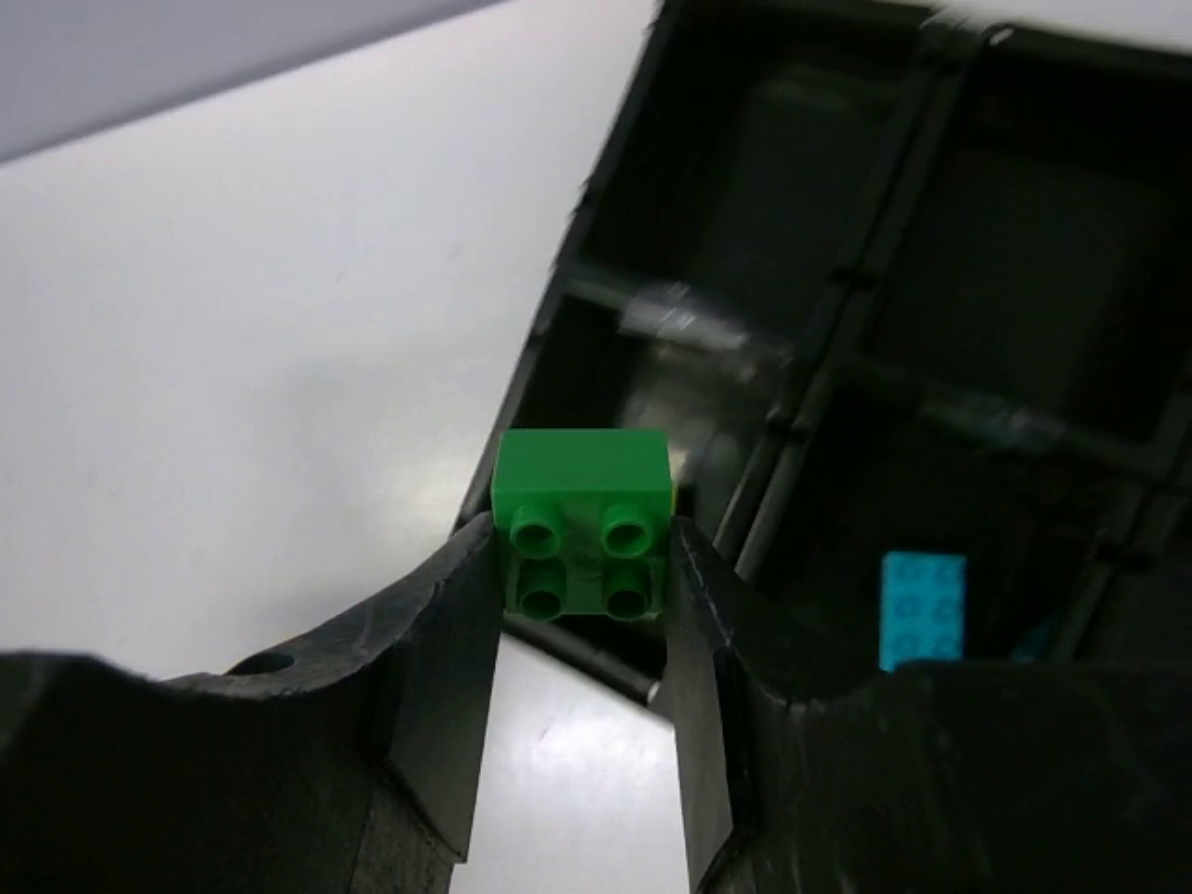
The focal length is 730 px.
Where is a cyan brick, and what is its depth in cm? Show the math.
Position in the image: (922, 604)
Edge pixels: (879, 611), (963, 613)
Size in the image = sqrt((963 - 879)^2 + (613 - 611)^2) = 84 px
Physical size: about 3.4 cm
Distance from the camera = focal length * physical size / size in the image = 730 * 3.4 / 84 = 29.5 cm
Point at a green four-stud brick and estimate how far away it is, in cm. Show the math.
Position in the image: (585, 520)
Edge pixels: (582, 429), (582, 615)
Size in the image = 615 - 429 = 186 px
Physical size: about 3.6 cm
Distance from the camera = focal length * physical size / size in the image = 730 * 3.6 / 186 = 14.1 cm
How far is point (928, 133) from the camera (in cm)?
27.5
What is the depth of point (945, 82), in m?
0.276
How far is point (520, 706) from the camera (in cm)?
39.3
